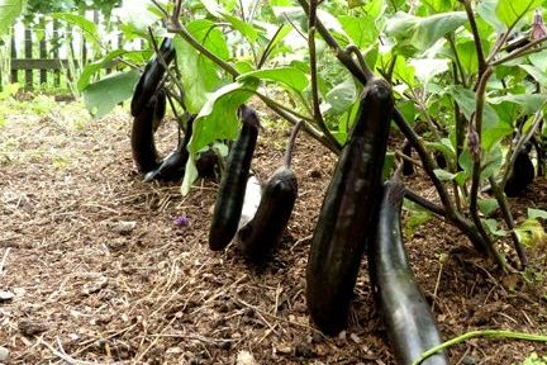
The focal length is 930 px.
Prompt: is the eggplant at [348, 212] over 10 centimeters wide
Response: no

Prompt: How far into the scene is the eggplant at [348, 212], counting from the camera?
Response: Around 89.3 centimeters.

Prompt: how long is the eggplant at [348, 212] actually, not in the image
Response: Around 24.6 centimeters, longest side.

